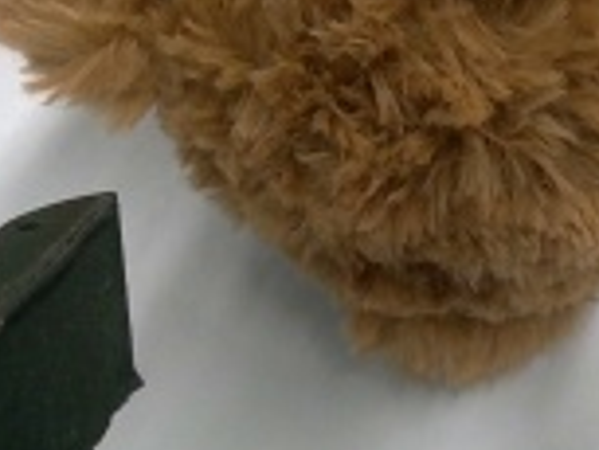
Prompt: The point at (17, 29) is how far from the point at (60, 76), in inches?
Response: 0.4 in

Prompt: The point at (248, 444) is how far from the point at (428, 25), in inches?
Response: 4.5 in

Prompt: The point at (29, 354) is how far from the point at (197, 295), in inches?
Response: 5.2 in

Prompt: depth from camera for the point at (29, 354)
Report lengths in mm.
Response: 79 mm

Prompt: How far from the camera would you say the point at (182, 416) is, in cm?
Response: 19.9 cm

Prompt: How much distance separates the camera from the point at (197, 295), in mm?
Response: 211 mm

